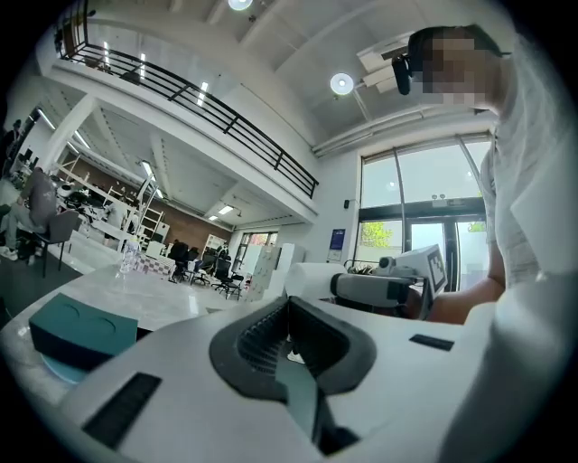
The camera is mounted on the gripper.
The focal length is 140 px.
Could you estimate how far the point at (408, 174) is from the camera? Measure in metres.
2.25 m

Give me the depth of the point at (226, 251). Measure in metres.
4.79 m

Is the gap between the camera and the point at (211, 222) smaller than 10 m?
Yes

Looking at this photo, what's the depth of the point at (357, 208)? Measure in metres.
2.71 m

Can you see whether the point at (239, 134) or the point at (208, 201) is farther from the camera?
The point at (208, 201)

